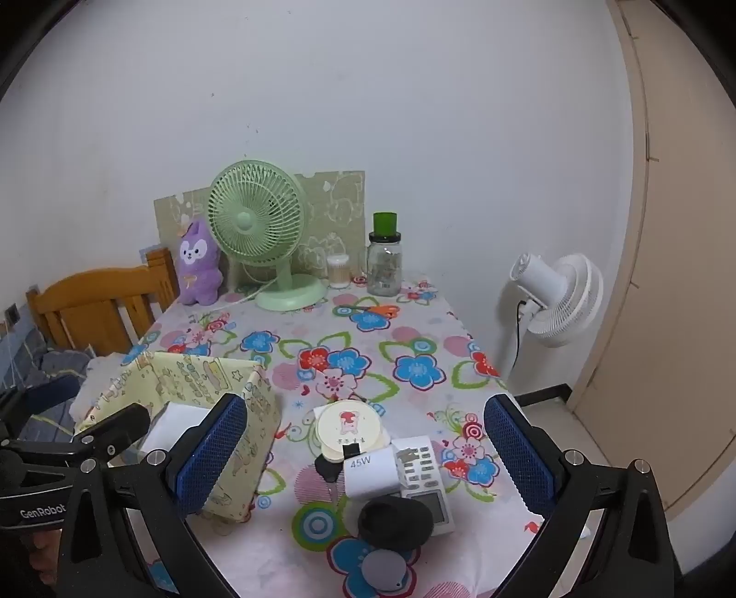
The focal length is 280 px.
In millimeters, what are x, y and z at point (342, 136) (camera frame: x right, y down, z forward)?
(-54, -430, 587)

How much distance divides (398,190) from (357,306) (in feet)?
1.049

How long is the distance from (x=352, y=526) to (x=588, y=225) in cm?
110.1

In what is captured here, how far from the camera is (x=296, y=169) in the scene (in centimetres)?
61.7

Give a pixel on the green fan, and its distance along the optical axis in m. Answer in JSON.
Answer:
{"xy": [258, 230], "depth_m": 0.472}

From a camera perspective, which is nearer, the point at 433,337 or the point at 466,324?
the point at 433,337

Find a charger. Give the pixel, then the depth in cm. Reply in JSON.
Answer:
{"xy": [370, 474], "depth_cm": 23.8}

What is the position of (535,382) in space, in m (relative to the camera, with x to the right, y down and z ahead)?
(0.794, 0.318, 1.128)

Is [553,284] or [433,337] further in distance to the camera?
[553,284]

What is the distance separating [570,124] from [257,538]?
3.864ft

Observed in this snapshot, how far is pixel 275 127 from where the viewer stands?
554 mm

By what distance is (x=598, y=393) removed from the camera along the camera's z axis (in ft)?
3.076

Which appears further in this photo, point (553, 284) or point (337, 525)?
point (553, 284)

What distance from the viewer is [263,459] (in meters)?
0.269

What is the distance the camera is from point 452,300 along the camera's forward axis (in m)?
0.838

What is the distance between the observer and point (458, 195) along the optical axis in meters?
0.684

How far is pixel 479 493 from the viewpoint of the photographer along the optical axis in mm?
235

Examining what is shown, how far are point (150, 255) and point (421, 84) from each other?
85.2cm

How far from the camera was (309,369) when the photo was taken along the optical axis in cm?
42.8
